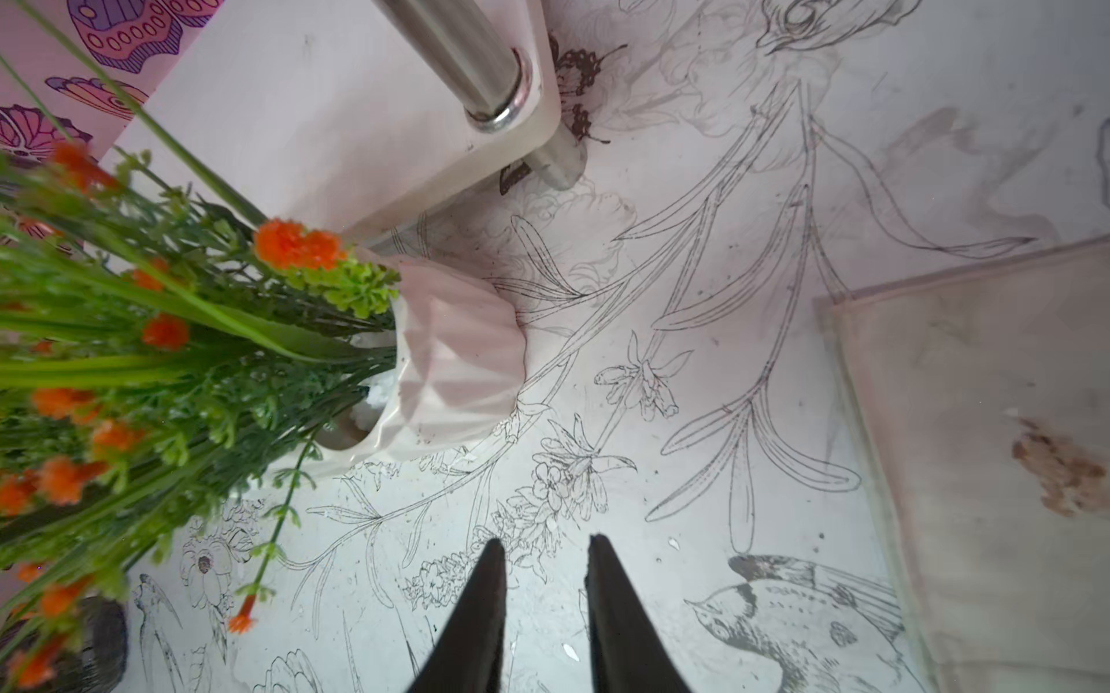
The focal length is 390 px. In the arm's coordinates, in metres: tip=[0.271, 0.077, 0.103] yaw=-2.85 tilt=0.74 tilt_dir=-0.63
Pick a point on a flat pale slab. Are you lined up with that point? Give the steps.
Flat pale slab: pixel (990, 449)
Where the gripper would land if lowered straight down: (647, 481)
Gap right in the picture ≈ 0.110 m
Gap up in the picture ≈ 0.022 m
Picture right, in the arm's axes = (cos(yaw), sin(yaw)) = (cos(-2.85), sin(-2.85)) = (-0.958, -0.287)
Picture up, in the arm's axes = (-sin(yaw), cos(yaw)) = (0.287, -0.958)
Move = gap right × picture right + gap up × picture up = 0.110 × (-0.958, -0.287) + 0.022 × (0.287, -0.958) = (-0.099, -0.053) m
New position = tip + move = (0.271, 0.077) + (-0.099, -0.053) = (0.172, 0.024) m
Length of the move = √((-0.099)² + (-0.053)²) = 0.112 m
Lined up (within 0.02 m)? 0.112 ≥ 0.02, so no
